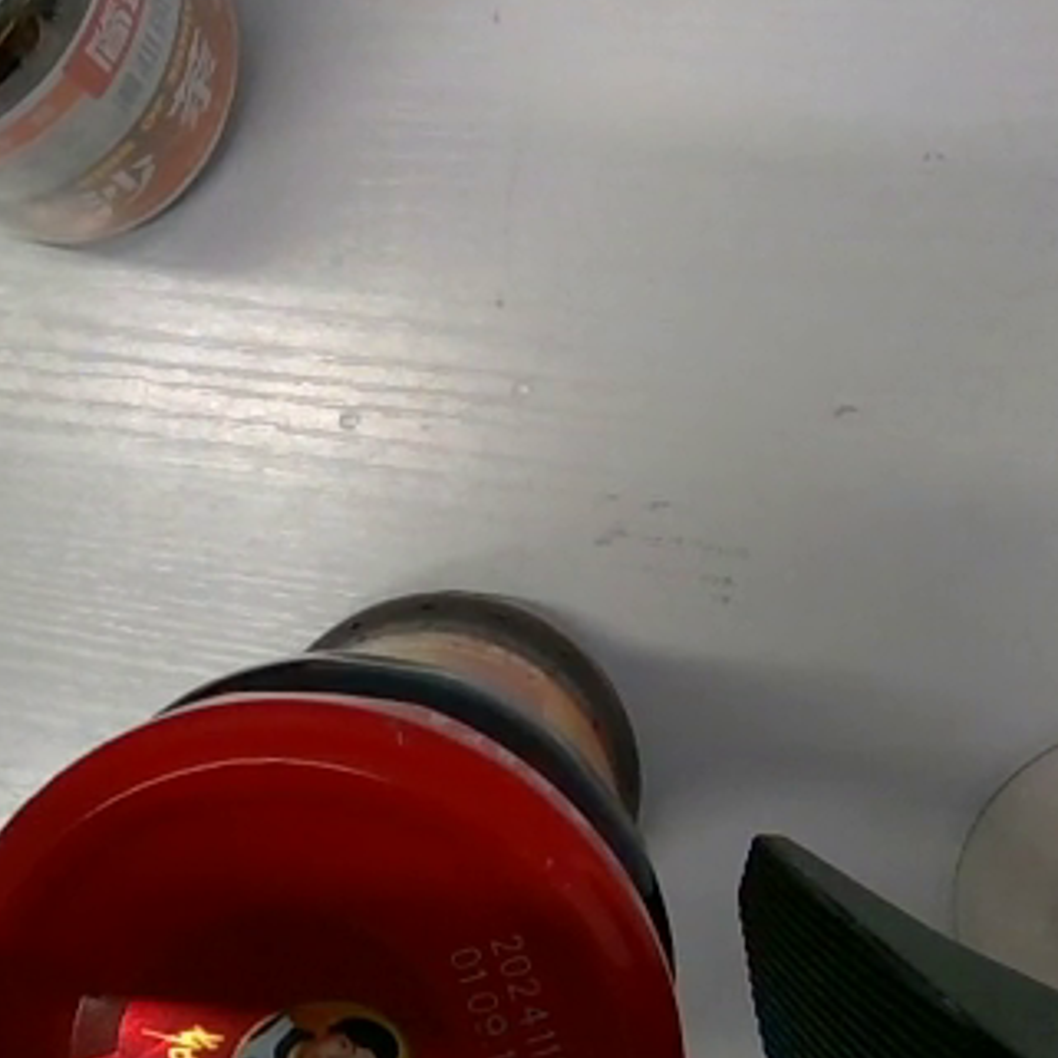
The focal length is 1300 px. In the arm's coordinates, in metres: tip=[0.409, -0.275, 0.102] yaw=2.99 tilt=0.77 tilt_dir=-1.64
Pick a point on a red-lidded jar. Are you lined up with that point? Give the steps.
Red-lidded jar: pixel (311, 1023)
Going straight down, the gripper lands at: (392, 853)
Gap right in the image ~ 0.000 m
Gap up in the image ~ -0.003 m
Image right, in the arm's axes = (cos(yaw), sin(yaw)) = (cos(2.99), sin(2.99)) = (-0.989, 0.151)
Image up, in the arm's axes = (-sin(yaw), cos(yaw)) = (-0.151, -0.989)
Move = gap right * image right + gap up * image up = 0.000 * (-0.989, 0.151) + (-0.003) * (-0.151, -0.989) = (0.000, 0.003) m
Goal = tip + move = (0.409, -0.275) + (0.000, 0.003) = (0.409, -0.272) m
Distance to move = sqrt(0.000**2 + 0.003**2) = 0.003 m
Lined up (within 0.02 m)? 0.003 < 0.02, so yes
